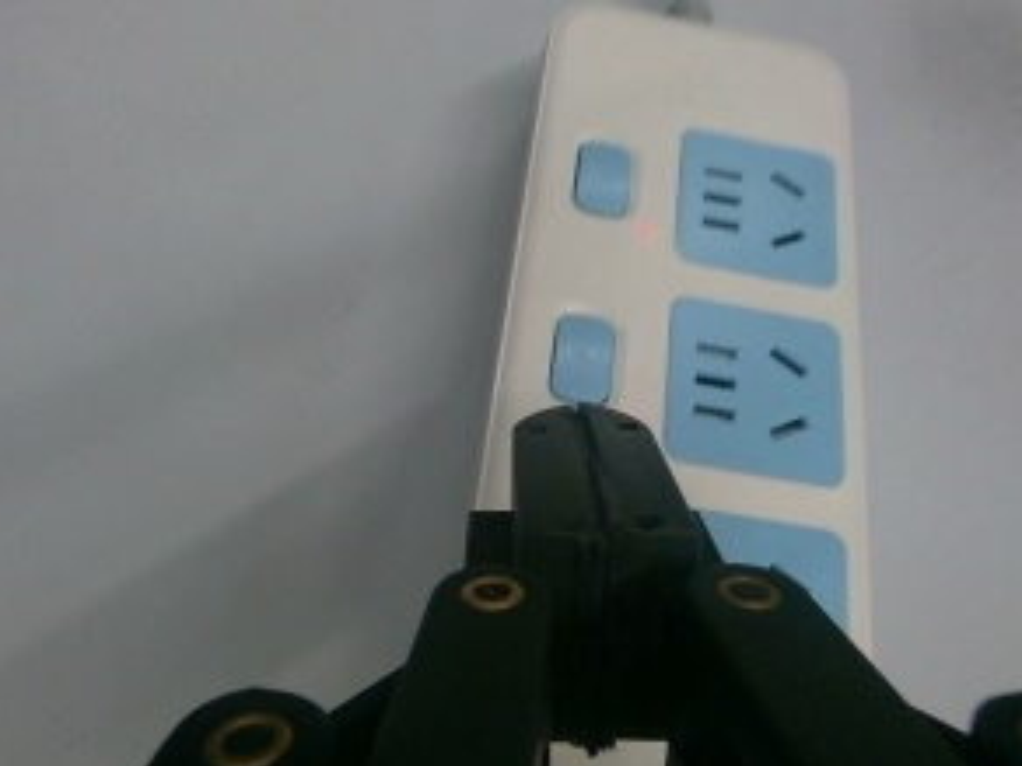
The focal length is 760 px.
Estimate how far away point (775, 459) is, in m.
0.137
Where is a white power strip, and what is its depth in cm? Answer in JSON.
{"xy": [673, 316], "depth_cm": 14.5}
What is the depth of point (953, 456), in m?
0.177
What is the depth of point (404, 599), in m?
0.150
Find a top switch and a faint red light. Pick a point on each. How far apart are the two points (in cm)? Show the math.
Top switch: at (603, 180), depth ≈ 15.5 cm
Faint red light: at (645, 236), depth ≈ 15.1 cm
Offset in the image plane ≈ 1.5 cm
Depth offset = 15.5 − 15.1 = 0.4 cm
Total distance = √(offset in the image plane² + depth offset²) = √(1.5² + 0.4²) = 1.6 cm
